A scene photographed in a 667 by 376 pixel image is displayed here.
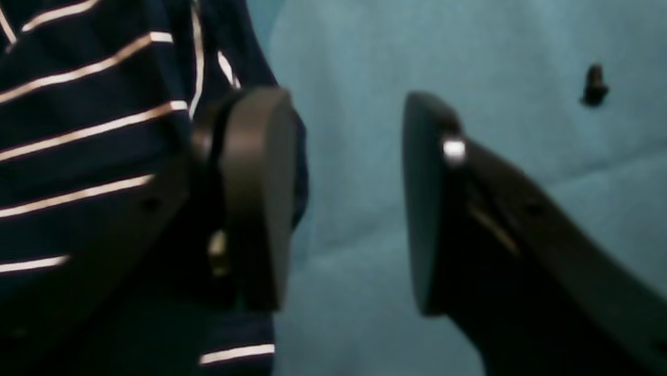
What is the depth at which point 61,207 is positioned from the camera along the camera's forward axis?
22.8 centimetres

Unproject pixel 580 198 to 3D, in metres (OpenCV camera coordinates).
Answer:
(0.095, 0.004, 0.197)

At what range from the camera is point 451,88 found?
0.733 feet

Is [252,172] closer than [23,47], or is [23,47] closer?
[252,172]

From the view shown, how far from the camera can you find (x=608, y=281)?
0.211 ft

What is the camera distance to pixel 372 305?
20.7 centimetres

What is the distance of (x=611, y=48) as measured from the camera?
0.210 m

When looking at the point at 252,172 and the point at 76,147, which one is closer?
the point at 252,172

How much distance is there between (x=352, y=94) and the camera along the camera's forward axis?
9.25 inches

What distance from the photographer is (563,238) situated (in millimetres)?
72

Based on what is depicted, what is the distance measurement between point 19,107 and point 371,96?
15.8 centimetres

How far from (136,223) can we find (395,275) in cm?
14.3

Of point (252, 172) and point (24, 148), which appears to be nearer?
point (252, 172)

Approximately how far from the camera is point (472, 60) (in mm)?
225

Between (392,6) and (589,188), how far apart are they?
0.121 metres

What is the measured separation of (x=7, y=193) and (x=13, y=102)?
0.041 m

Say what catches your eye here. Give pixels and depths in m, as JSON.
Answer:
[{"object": "crumpled t-shirt", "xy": [3, 94], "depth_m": 0.233}]

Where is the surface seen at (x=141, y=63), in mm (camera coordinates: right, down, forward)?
(-83, -54, 223)
